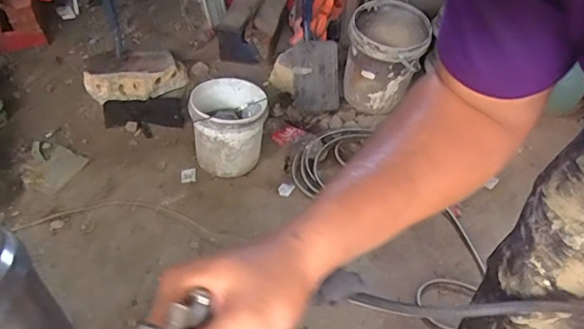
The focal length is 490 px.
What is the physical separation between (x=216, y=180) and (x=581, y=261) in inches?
49.71

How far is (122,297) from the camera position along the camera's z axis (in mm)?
1368

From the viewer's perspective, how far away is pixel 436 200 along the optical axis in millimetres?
391

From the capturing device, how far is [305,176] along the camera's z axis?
5.537ft

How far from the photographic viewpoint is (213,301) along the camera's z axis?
0.299 meters

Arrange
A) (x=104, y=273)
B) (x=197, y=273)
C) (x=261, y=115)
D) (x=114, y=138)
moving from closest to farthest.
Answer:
(x=197, y=273) → (x=104, y=273) → (x=261, y=115) → (x=114, y=138)

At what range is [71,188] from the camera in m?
1.571

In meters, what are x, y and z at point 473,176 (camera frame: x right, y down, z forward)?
(0.151, 0.010, 0.406)

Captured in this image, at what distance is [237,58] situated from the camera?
6.398 ft

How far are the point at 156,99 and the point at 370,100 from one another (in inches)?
33.20

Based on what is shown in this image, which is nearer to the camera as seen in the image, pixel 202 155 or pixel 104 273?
pixel 104 273

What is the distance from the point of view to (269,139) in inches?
71.15

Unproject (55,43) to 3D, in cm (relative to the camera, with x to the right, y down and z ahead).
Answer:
(-98.7, -50.3, 204.0)

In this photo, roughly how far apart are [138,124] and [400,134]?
1.552 meters

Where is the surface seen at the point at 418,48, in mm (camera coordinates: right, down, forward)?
(459, -420, 1770)

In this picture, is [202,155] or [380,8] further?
[380,8]

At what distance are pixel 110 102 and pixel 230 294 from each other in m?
1.721

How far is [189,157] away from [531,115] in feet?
4.693

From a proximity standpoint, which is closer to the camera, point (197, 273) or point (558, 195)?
point (197, 273)

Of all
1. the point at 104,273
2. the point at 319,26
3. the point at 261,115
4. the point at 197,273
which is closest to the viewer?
the point at 197,273

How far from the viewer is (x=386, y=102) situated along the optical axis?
6.273 ft

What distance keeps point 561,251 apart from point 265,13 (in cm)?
162.9

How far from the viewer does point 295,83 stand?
1.906 meters
